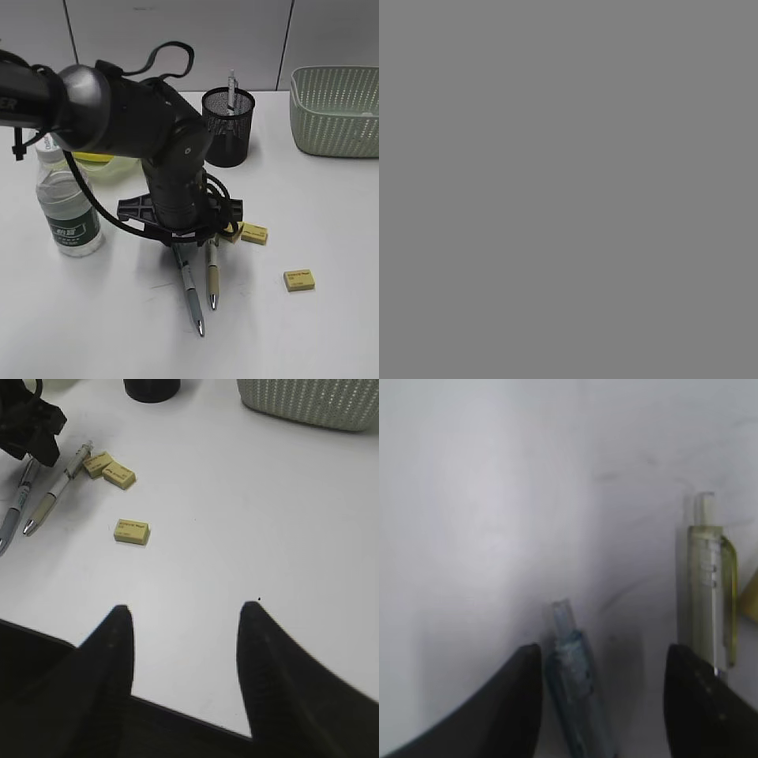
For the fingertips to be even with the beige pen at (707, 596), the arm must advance 0.021 meters.
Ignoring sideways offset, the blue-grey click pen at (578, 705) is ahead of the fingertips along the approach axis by 0.009 meters.
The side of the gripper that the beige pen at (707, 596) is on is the right.
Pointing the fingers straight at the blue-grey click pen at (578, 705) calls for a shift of 0.008 meters to the left and 0.014 meters down.
